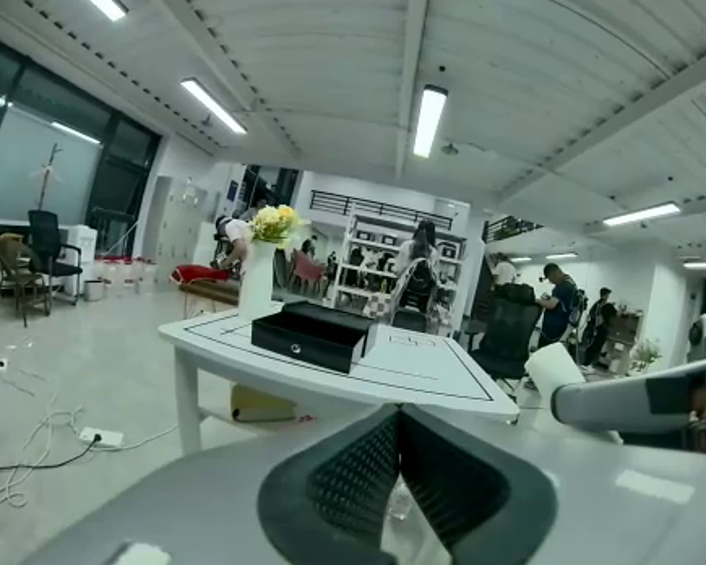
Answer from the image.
lens-to-spot at pixel [469, 228] distance: 157 inches
the spot at pixel [563, 106] or the spot at pixel [289, 328] in front: The spot at pixel [289, 328]
camera range to the spot at pixel [253, 257]: 29 inches
the spot at pixel [314, 328] / the table at [432, 370] distance: 13 inches
